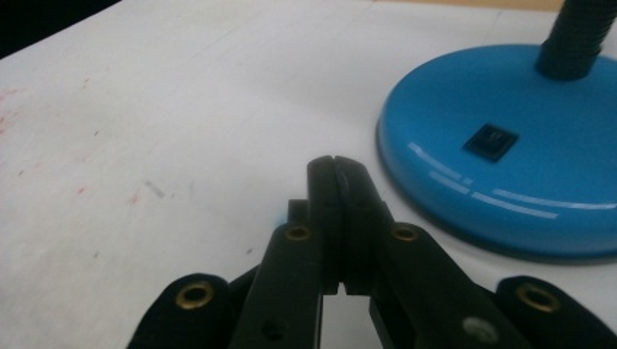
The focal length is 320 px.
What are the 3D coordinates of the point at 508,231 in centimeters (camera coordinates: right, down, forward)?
(8.0, 2.3, 12.5)

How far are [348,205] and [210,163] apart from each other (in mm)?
142

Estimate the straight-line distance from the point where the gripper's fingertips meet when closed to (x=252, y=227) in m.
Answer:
0.066

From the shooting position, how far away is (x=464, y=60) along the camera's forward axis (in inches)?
7.37

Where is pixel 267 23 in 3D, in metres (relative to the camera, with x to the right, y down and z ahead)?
(-0.044, -0.162, 0.339)

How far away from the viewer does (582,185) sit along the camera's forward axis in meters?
0.121

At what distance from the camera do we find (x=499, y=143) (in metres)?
0.140

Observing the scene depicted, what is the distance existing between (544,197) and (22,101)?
416 mm

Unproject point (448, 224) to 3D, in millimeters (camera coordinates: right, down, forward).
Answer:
(64, 23, 142)

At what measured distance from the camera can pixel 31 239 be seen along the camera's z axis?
181 millimetres

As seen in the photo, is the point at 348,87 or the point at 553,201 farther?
the point at 348,87

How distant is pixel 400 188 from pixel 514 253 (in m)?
0.057

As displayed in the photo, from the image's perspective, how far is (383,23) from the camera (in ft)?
0.972

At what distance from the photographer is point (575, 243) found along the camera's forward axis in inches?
4.69

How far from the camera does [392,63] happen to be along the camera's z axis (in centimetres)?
24.8

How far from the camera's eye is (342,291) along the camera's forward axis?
126 mm

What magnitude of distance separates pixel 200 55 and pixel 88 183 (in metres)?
0.166

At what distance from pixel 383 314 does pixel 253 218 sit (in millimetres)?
107

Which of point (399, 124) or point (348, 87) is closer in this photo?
point (399, 124)

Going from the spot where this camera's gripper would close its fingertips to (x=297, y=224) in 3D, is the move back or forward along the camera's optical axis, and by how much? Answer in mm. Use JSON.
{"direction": "back", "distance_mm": 37}

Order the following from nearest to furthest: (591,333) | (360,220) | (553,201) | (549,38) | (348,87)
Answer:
(591,333) → (360,220) → (553,201) → (549,38) → (348,87)

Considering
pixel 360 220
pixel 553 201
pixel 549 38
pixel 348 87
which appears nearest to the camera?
pixel 360 220

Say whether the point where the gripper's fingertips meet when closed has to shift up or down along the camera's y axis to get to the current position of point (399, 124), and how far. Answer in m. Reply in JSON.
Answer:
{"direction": "up", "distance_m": 0.032}

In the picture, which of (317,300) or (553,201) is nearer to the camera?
(317,300)

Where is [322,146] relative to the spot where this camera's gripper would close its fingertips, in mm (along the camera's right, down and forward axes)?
(0, -24, 84)

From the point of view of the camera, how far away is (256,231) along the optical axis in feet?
0.527

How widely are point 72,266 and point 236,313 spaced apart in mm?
152
